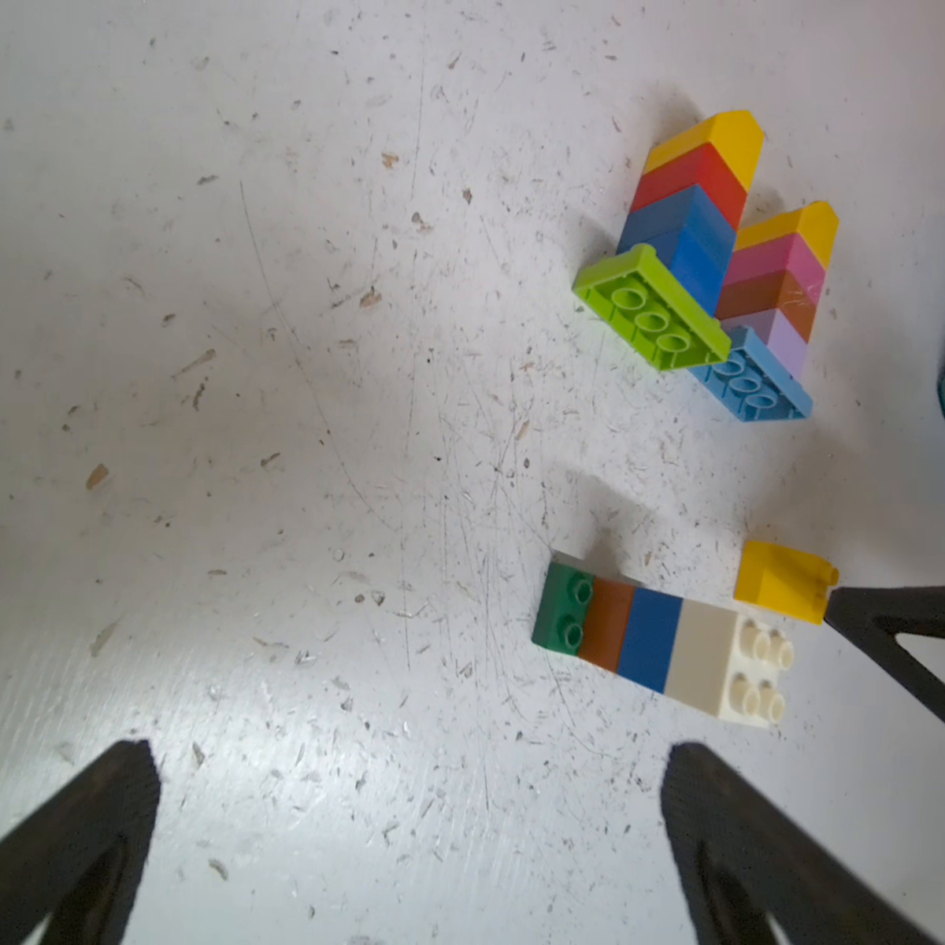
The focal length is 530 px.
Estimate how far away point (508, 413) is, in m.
0.20
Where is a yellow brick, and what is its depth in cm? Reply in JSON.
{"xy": [730, 129], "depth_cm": 21.5}
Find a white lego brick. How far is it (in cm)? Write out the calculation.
Location: (730, 657)
Edge pixels: (672, 651), (779, 676)
Span in pixels = sqrt((779 - 672)**2 + (676 - 651)**2) = 110 px
True span ~ 3.5 cm
Distance = focal length * true span / span in pixels = 530 * 3.5 / 110 = 16.9 cm
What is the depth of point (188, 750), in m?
0.15
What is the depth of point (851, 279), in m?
0.34
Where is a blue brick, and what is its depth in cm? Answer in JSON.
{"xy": [756, 388], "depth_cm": 24.7}
